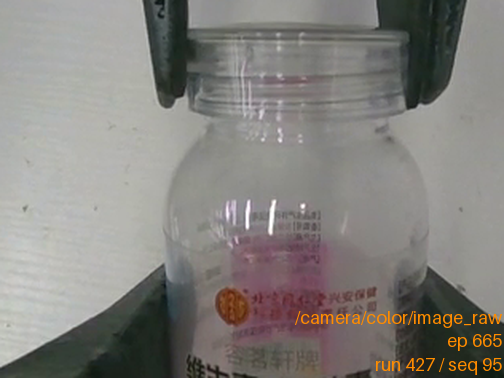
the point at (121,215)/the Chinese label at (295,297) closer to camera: the Chinese label at (295,297)
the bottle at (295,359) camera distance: 10.1 cm
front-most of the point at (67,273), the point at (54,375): the point at (54,375)
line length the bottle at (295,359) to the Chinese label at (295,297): 1.1 cm
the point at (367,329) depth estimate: 10.2 cm
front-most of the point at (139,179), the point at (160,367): the point at (160,367)
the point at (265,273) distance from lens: 9.9 cm
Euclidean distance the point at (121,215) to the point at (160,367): 15.9 cm
